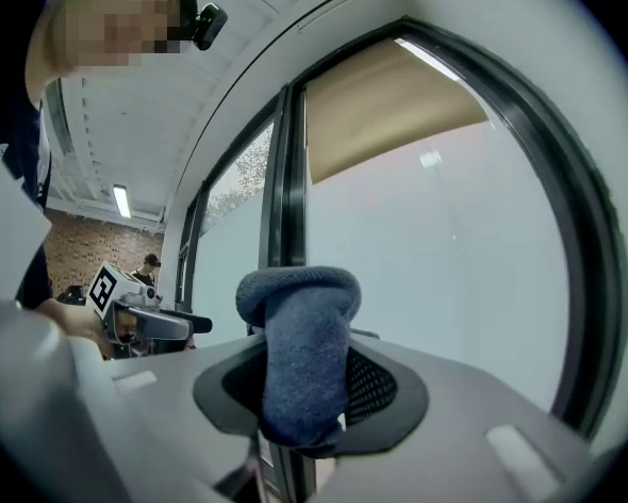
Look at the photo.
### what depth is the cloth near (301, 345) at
around 7.1 centimetres

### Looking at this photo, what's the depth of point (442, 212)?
around 29.5 centimetres

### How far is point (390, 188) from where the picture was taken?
around 38.1 centimetres

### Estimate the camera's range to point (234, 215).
around 106.2 centimetres

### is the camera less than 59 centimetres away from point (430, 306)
yes

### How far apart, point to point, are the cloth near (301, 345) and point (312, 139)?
around 71.5 centimetres

